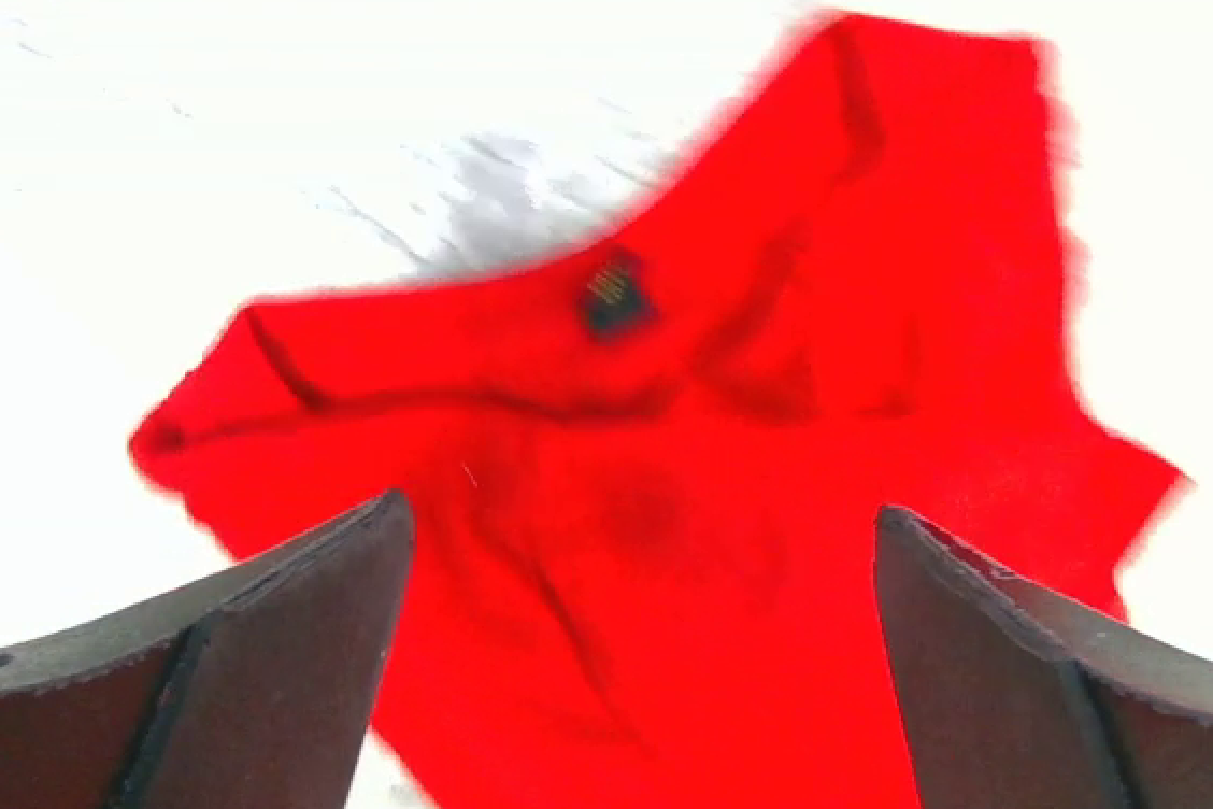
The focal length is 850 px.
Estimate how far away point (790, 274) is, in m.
0.215
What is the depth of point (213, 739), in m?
0.088
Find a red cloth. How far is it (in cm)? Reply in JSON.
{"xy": [639, 696], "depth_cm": 22.2}
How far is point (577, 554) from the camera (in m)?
0.210
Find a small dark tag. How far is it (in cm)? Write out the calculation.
Location: (616, 306)
Endpoints: (603, 268), (623, 329)
Apparent size = sqrt((623 - 603)^2 + (329 - 268)^2) = 64 px
Actual size ≈ 1.6 cm
Depth = focal length * actual size / apparent size = 850 * 1.6 / 64 = 21.2 cm
